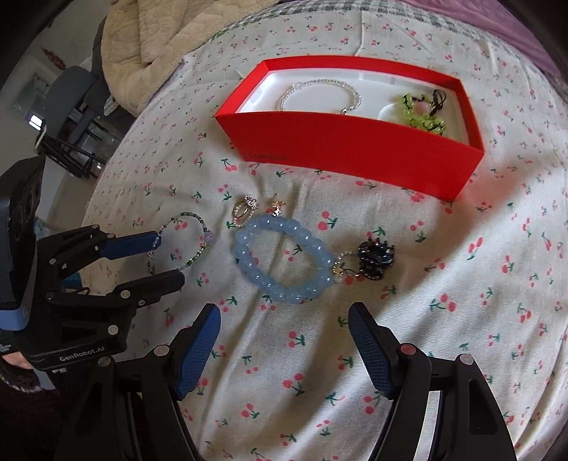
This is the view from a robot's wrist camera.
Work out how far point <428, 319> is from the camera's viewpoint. 10.8 cm.
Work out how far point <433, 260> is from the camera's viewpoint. 10.9 cm.
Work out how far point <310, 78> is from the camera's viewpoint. 14.7 cm.
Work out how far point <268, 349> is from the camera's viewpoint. 13.4 cm.
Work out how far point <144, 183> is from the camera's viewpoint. 21.7 cm.
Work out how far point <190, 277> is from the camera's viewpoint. 17.0 cm.
